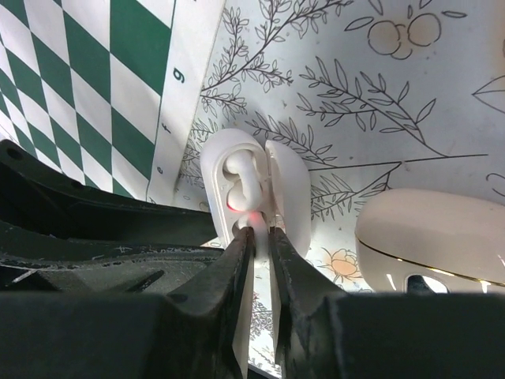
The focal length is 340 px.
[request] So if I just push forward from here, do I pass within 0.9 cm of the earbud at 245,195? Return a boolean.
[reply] False
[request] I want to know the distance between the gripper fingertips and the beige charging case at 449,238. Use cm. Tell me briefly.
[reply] About 7.6 cm straight-line.
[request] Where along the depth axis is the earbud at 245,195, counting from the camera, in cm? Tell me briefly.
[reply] Around 14.1 cm.
